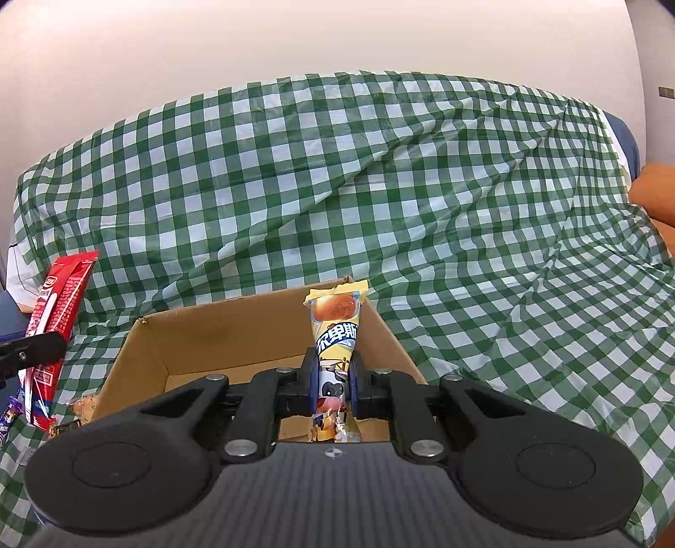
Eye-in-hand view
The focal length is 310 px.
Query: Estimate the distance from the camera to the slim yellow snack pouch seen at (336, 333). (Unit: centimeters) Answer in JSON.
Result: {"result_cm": 14.2}
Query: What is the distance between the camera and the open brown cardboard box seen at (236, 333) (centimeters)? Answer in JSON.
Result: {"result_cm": 38.4}
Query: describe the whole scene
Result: A black two-jaw gripper at the bottom has a slim, mostly yellow snack packet between its jaws, with an open cardboard box just beyond it. A green and white checkered cloth is draped across the background against a pale wall. On the left there's a red packet by another black gripper part, and something orange shows at the right edge.
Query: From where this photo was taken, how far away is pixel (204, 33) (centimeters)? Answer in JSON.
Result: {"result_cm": 53.5}
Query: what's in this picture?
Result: A black gripper holds a slim yellow snack packet in front of an open cardboard box, with a green and white checkered cloth behind.
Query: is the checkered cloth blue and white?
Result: No, it's green and white.
